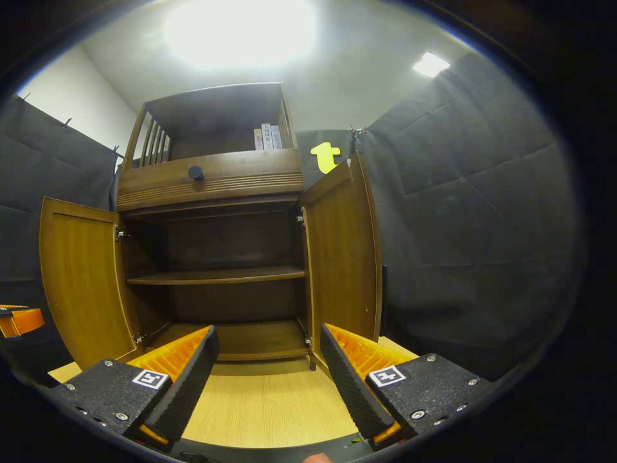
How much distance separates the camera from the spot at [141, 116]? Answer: Its depth is about 47.6 centimeters.
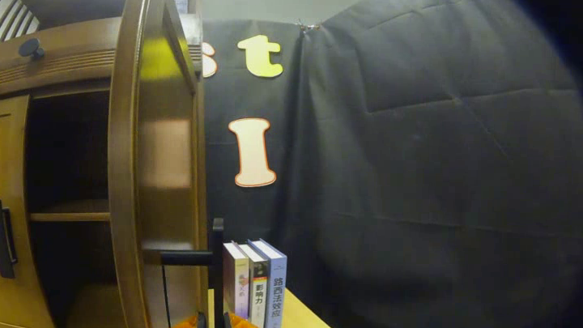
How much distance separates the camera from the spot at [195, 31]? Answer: Its depth is about 36.7 centimeters.
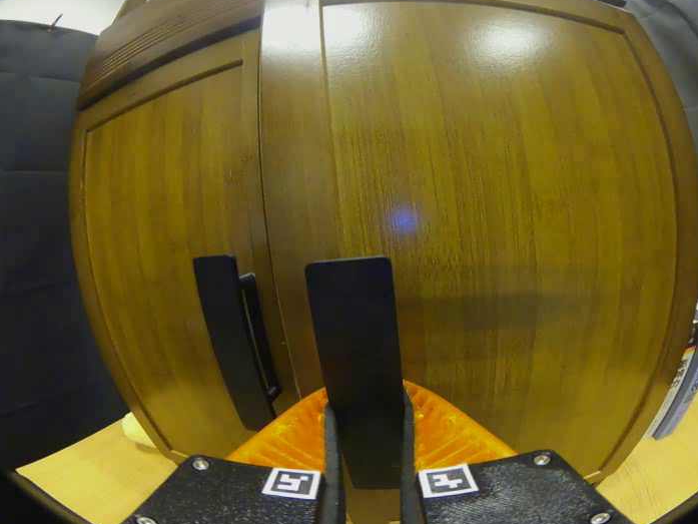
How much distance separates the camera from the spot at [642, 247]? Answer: Its depth is about 13.7 centimeters.
